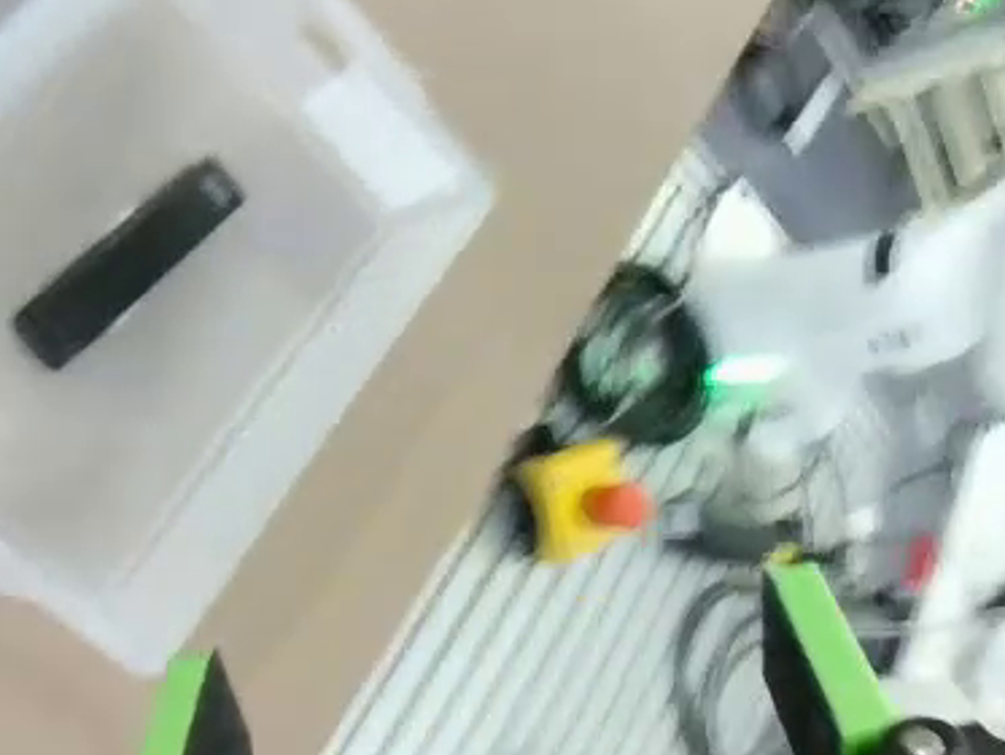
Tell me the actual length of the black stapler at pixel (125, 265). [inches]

About 5 inches.

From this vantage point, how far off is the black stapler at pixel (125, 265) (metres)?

About 0.41 metres.

